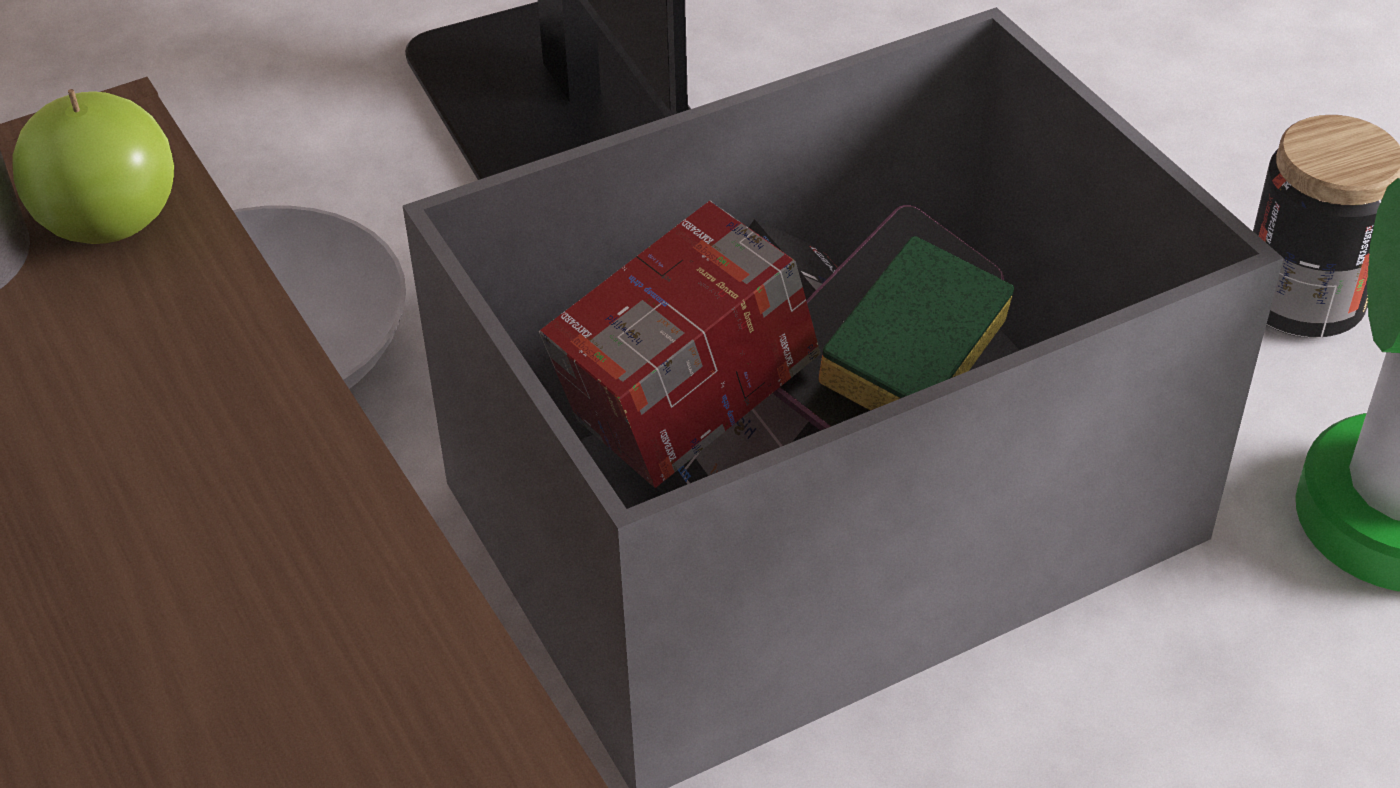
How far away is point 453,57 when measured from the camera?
1.495m

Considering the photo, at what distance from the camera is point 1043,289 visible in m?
1.211

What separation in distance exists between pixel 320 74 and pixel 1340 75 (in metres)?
0.777

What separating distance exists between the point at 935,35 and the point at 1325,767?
1.526ft

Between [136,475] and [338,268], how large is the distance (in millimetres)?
563

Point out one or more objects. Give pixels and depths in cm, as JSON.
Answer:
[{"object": "box", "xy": [682, 341], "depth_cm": 95.9}, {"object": "jar", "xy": [1324, 220], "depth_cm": 119.9}]

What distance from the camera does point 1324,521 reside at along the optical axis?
1.126 meters

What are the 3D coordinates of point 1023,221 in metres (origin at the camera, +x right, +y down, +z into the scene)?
(0.200, -0.107, 1.204)

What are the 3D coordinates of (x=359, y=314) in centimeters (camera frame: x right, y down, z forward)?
(-22.4, -5.2, 128.4)

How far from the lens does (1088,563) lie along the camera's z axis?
1102 mm

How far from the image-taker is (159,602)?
706 millimetres

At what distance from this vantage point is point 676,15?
1151mm

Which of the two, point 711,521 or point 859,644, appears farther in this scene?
point 859,644

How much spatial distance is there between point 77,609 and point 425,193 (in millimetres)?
725

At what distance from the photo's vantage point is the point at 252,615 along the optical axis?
0.702 metres

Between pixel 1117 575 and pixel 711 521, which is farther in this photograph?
pixel 1117 575

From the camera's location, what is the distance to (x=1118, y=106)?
1.454 metres

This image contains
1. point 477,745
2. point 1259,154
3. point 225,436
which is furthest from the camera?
point 1259,154
